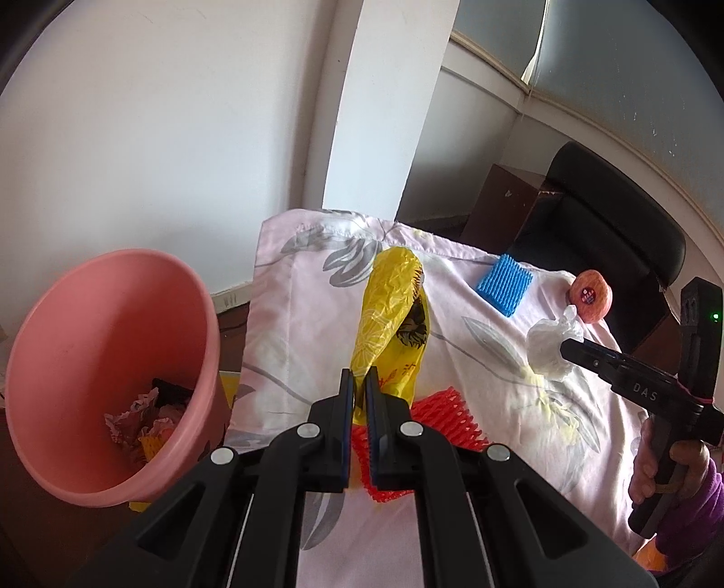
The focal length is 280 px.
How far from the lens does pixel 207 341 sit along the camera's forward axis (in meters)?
0.158

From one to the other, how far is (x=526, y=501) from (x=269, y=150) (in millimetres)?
711

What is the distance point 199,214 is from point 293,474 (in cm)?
67.8

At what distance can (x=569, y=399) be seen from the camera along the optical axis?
0.758 feet

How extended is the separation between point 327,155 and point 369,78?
0.206 meters

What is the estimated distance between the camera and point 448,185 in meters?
1.309

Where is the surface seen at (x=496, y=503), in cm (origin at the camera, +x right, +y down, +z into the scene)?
(3.3, 4.8, 5.0)

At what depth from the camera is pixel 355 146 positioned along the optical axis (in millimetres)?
571

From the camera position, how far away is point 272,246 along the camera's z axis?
0.282 meters

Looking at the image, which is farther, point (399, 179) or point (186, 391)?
point (399, 179)

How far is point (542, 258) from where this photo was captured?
794mm

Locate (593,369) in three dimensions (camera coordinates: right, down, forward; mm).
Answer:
(191, 52, 166)

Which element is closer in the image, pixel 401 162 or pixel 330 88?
pixel 330 88

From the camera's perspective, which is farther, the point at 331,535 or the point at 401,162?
the point at 401,162

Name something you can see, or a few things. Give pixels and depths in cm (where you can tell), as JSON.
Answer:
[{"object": "yellow plastic bag", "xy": [392, 312], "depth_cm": 13.7}, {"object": "black chair", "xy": [611, 226]}, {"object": "pink bin", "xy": [113, 362]}]

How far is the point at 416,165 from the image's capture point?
107.9 centimetres

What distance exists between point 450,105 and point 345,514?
1.285 meters

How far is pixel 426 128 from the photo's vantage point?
941 millimetres
